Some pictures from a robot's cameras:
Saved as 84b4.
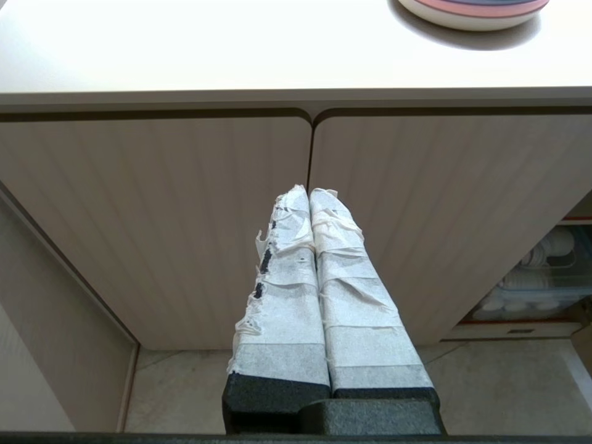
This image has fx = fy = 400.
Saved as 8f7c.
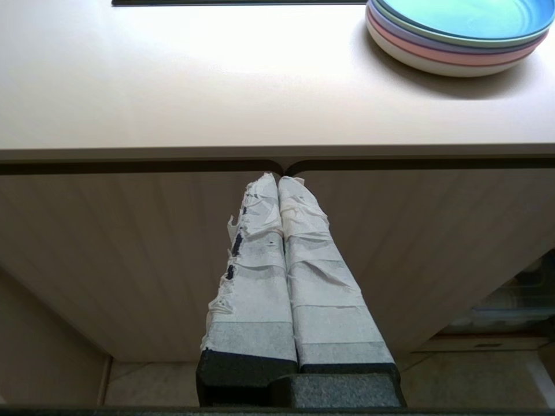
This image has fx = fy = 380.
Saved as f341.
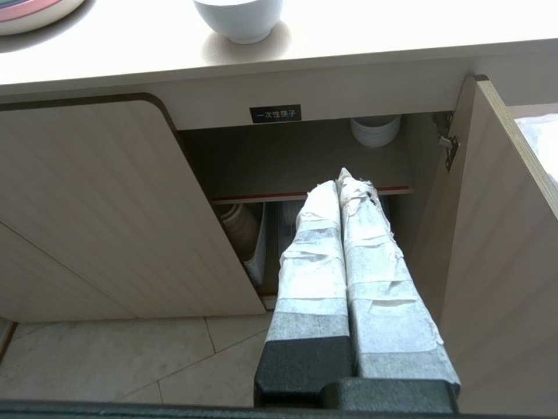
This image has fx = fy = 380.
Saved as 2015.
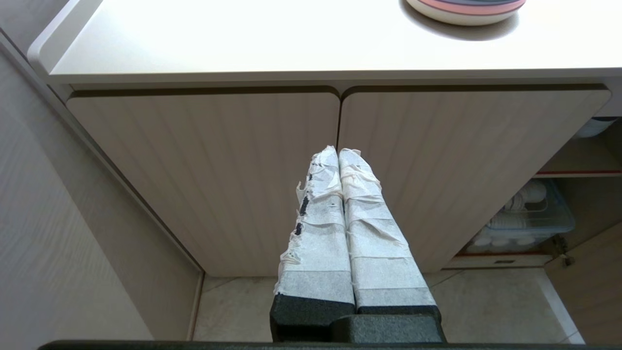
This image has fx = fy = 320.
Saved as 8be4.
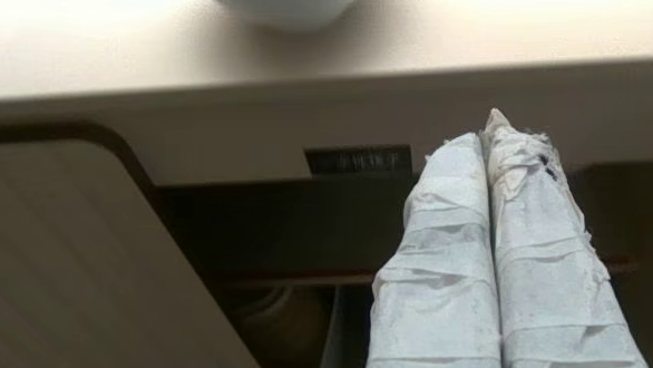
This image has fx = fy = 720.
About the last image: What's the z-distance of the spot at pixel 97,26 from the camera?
The z-distance from the camera to the spot at pixel 97,26 is 44.4 cm.
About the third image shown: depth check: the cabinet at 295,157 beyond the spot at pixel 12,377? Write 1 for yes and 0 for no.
0
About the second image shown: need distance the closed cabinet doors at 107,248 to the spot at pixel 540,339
The spot at pixel 540,339 lies at a distance from the closed cabinet doors at 107,248 of about 120.4 cm.
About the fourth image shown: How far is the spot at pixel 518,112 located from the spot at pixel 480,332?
The spot at pixel 518,112 and the spot at pixel 480,332 are 90.7 cm apart.
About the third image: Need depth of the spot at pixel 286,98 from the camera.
The spot at pixel 286,98 is at a depth of 47.0 cm.
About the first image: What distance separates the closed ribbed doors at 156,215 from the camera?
The estimated depth of the closed ribbed doors at 156,215 from the camera is 58.7 cm.
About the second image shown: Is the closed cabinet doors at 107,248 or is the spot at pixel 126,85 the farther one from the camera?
Between the spot at pixel 126,85 and the closed cabinet doors at 107,248, the one that lies farther from the camera is the closed cabinet doors at 107,248.
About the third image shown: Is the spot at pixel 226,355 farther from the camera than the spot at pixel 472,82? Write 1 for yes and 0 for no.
1
